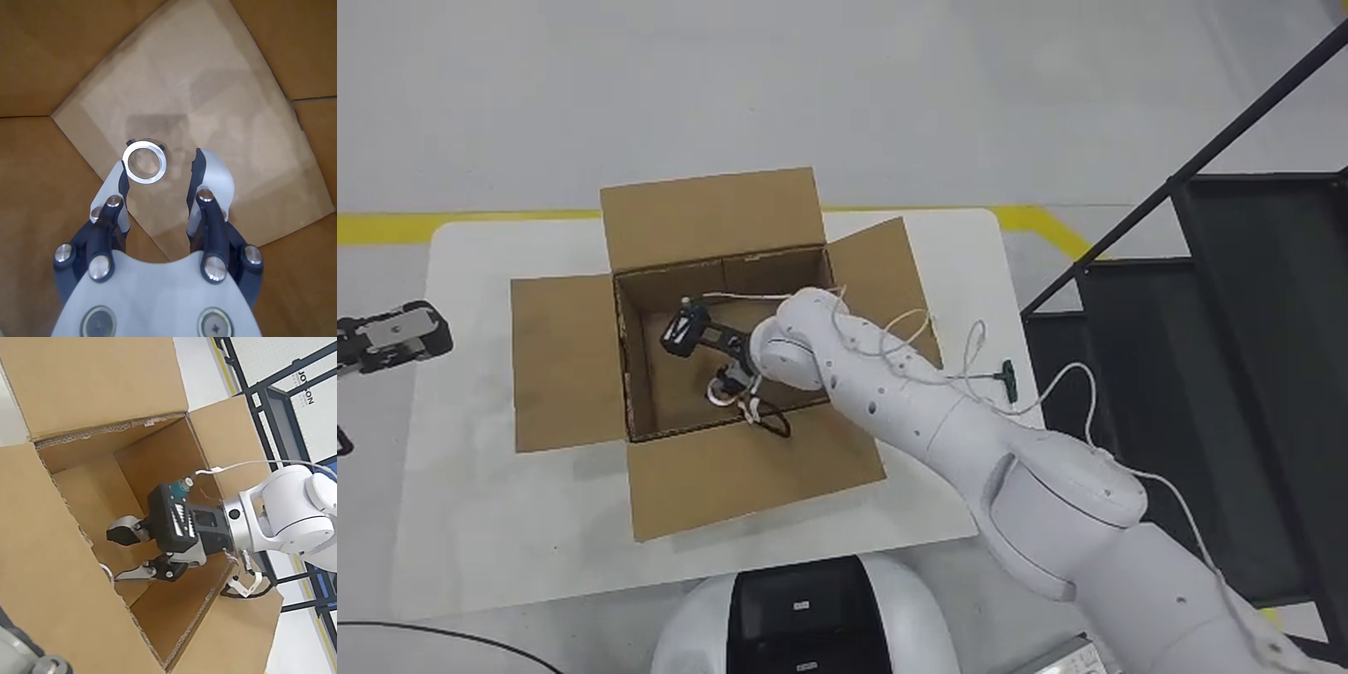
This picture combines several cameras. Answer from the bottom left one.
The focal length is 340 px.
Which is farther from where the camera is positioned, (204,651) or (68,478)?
(68,478)

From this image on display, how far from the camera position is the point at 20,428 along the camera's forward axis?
1.609ft

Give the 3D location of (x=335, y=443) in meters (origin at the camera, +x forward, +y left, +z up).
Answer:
(2.920, -1.471, 0.576)

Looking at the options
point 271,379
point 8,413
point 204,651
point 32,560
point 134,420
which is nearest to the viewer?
point 32,560

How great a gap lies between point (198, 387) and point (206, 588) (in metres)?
2.502

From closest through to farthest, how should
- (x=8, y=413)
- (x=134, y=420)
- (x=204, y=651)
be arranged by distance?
(x=204, y=651) < (x=134, y=420) < (x=8, y=413)

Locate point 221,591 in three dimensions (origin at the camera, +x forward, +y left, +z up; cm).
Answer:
(44.1, -6.9, -11.4)

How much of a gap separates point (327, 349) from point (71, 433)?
92.6cm

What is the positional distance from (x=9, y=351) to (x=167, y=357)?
0.254 meters

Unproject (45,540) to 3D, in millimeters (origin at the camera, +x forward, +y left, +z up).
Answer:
(252, 84, -25)

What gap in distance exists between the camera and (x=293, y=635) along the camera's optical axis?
8.563 ft

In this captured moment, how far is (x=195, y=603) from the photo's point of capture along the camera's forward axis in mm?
421

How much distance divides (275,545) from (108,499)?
28.3 centimetres

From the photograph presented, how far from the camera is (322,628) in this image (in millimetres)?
3094

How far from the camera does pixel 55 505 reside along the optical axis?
27.6 cm

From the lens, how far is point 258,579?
0.457 metres

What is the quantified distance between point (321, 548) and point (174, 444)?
0.282 metres

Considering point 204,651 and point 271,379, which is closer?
point 204,651

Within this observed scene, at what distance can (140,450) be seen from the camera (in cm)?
59.7

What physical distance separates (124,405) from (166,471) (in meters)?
0.205

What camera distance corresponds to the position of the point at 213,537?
41.5cm

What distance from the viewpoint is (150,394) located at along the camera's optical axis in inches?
17.33
